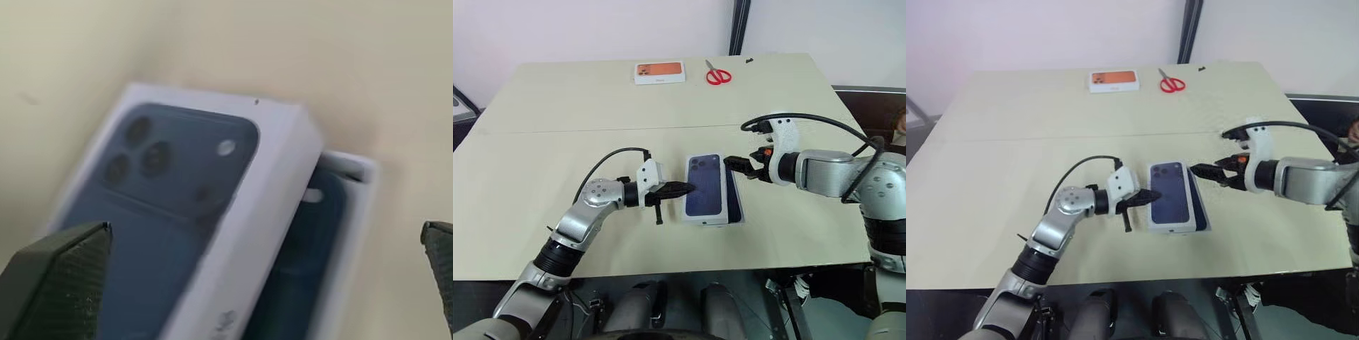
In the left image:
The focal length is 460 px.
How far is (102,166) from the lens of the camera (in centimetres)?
19.9

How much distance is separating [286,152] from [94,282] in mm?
89

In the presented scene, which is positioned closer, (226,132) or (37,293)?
(37,293)

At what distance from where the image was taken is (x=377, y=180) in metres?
0.175

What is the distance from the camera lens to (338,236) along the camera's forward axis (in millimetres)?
164

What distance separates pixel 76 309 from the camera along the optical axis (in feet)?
0.254

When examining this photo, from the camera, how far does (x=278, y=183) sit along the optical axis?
6.21 inches

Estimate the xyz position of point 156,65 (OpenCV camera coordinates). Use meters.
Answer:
(-0.038, -0.057, 0.253)

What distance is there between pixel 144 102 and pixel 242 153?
0.205ft

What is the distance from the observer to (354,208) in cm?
16.8

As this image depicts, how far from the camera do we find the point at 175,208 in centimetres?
16.4

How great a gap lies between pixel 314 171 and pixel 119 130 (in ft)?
0.284

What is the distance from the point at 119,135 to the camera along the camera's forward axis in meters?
0.203

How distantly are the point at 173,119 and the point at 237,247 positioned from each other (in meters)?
0.068

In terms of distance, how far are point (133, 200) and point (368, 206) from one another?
0.292 feet

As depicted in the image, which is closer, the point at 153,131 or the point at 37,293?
the point at 37,293

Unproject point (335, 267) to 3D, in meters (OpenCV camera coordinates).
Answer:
(0.038, 0.034, 0.158)

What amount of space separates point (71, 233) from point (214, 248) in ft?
0.219

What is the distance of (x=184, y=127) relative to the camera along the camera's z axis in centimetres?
18.5

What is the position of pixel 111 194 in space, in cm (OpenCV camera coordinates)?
(-4.7, 1.0, 18.7)
